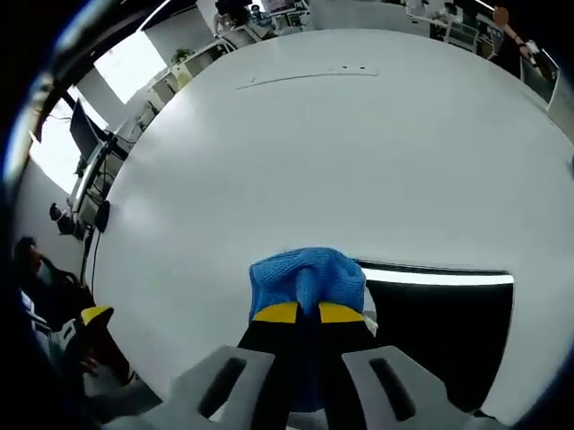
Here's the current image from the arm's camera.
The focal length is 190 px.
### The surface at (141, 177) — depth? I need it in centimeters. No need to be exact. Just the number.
30

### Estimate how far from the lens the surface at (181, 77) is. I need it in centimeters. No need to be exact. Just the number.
223

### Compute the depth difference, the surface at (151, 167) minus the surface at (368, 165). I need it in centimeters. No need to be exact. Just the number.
13

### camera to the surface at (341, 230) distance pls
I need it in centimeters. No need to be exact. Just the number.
15

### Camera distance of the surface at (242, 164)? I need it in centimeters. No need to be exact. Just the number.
22

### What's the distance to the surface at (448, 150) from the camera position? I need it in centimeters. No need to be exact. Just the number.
15

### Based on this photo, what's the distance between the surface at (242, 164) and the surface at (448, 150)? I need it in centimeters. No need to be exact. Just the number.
25

